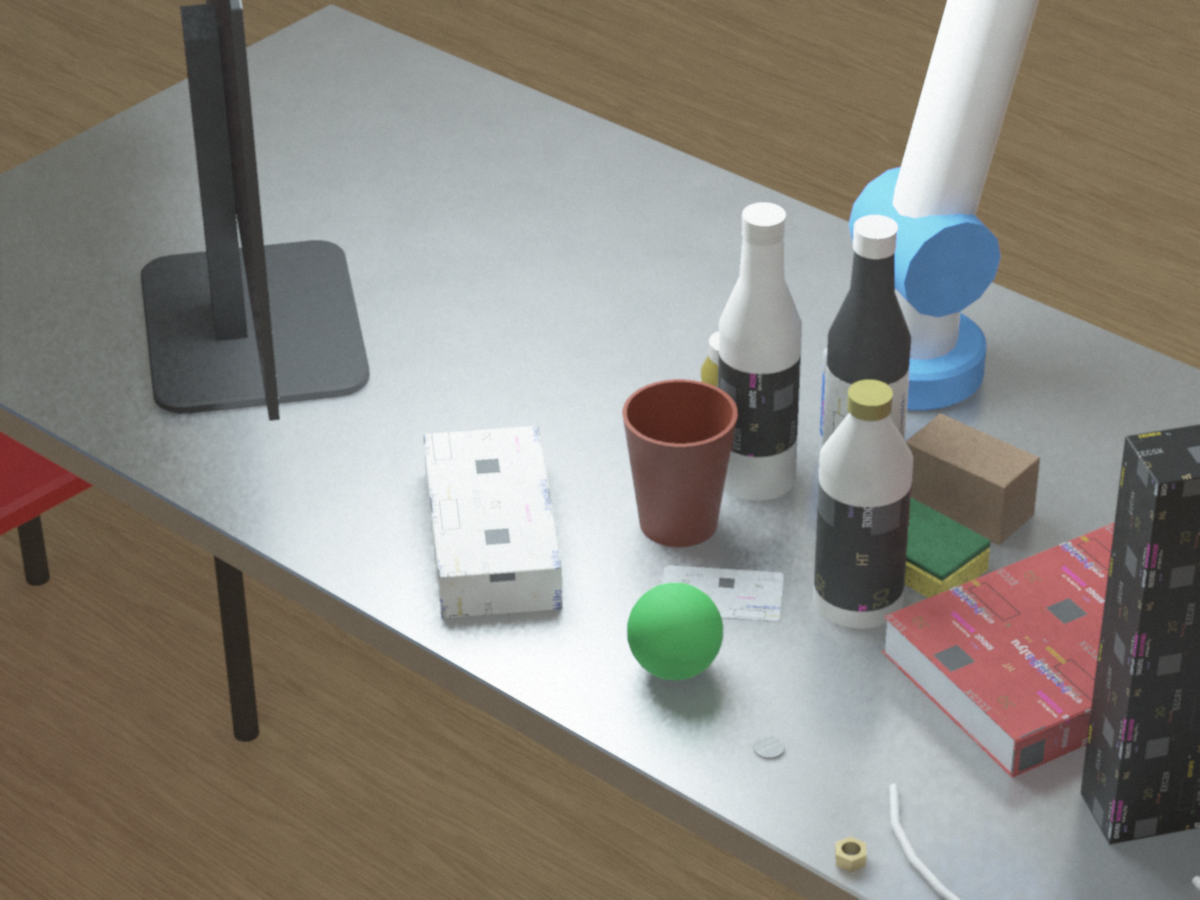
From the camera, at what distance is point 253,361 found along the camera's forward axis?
89.19 inches

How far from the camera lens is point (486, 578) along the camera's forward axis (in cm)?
200.8

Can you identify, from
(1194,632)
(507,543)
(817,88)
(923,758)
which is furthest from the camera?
(817,88)

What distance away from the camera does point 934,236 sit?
6.989 feet

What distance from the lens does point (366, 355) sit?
2274 millimetres

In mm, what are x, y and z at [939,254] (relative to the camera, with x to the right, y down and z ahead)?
(253, -146, 2142)

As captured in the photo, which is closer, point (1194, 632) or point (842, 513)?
point (1194, 632)

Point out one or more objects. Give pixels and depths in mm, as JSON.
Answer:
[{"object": "coin", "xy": [768, 747], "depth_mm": 1912}, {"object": "cup", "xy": [679, 458], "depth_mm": 2026}]

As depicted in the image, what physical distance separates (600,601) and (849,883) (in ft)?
1.056

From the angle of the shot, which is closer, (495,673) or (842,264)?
(495,673)

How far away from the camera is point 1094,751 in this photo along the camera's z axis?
183.8cm

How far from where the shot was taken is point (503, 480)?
2.091m

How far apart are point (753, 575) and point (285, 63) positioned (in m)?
0.861

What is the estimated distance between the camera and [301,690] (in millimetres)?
3170

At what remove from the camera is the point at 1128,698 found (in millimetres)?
1764

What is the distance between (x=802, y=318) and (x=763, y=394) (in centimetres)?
26.4

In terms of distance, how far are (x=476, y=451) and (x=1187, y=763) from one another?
23.21 inches

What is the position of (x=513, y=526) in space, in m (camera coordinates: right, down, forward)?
(-0.062, 0.055, 2.047)
